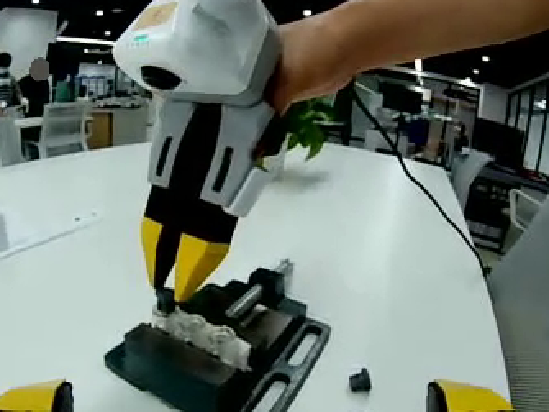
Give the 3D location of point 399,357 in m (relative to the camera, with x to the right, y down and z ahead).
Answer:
(0.115, 0.133, 0.278)

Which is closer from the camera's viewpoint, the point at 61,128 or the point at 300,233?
the point at 300,233

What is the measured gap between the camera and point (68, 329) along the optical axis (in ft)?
0.821

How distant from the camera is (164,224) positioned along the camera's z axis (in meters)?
0.213

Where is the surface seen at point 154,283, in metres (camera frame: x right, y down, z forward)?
(-0.080, 0.051, 0.218)

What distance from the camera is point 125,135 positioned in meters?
4.931

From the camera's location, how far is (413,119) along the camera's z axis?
13.714ft

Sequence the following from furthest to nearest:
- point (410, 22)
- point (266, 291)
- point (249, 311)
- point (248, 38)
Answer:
point (266, 291)
point (249, 311)
point (410, 22)
point (248, 38)

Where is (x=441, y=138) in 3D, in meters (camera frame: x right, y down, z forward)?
(2.171, -0.905, 4.084)

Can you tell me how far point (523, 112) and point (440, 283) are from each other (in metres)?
6.509

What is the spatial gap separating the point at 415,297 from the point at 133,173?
2.328ft

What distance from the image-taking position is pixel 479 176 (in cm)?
251.8

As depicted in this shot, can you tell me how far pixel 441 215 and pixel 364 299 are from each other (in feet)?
1.709

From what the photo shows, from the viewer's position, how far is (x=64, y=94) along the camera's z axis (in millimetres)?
3398

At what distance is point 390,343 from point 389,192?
69.5 cm

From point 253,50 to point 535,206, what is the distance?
2.386 meters

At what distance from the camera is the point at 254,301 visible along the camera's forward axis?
0.926ft

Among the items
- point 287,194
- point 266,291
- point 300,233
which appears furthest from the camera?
point 287,194

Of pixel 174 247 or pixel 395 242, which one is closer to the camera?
pixel 174 247

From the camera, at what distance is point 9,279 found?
29.8cm

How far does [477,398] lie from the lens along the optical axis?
0.277 ft

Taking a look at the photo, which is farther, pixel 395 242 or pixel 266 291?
pixel 395 242

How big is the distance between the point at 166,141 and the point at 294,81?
0.294ft
